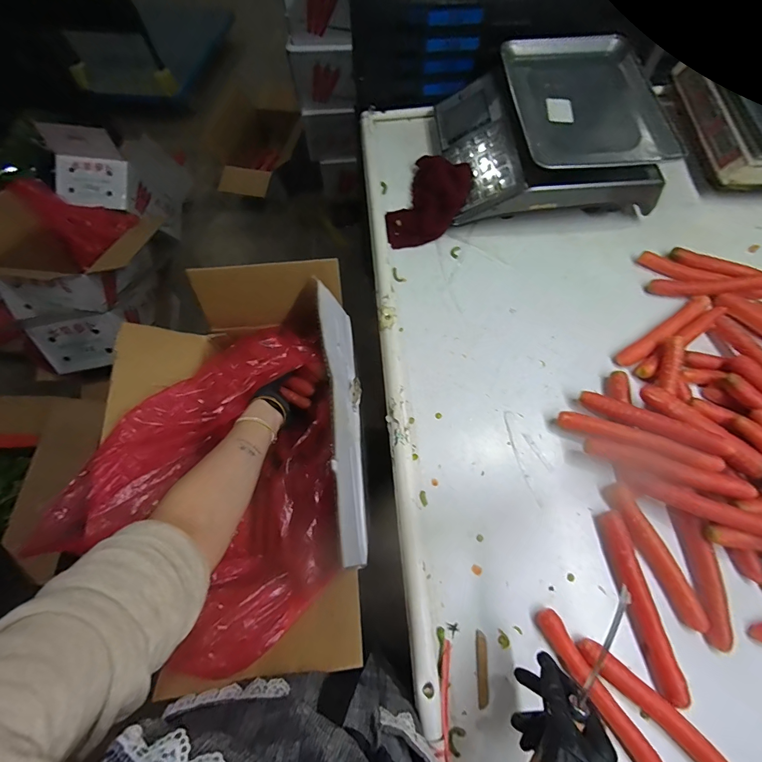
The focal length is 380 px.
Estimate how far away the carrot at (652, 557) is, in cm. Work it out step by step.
Endpoints: (612, 484), (704, 634)
Real span: about 21.5 cm
Span in pixels = sqrt((704 - 612)^2 + (634 - 484)^2) = 176 px
Distance = focal length * real span / span in pixels = 380 * 21.5 / 176 = 46.4 cm
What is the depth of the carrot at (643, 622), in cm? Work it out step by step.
Endpoints: (604, 512), (679, 708)
Real span: about 25.0 cm
Span in pixels = sqrt((679 - 604)^2 + (708 - 512)^2) = 210 px
Distance = focal length * real span / span in pixels = 380 * 25.0 / 210 = 45.2 cm
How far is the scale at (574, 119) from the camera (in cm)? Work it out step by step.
Endpoints: (437, 139), (679, 139)
Real span: about 43.9 cm
Span in pixels = 679 - 437 = 242 px
Distance = focal length * real span / span in pixels = 380 * 43.9 / 242 = 68.9 cm
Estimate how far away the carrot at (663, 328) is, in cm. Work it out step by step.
Endpoints: (617, 365), (709, 297)
Real span: about 17.8 cm
Span in pixels = sqrt((709 - 617)^2 + (365 - 297)^2) = 114 px
Distance = focal length * real span / span in pixels = 380 * 17.8 / 114 = 59.3 cm
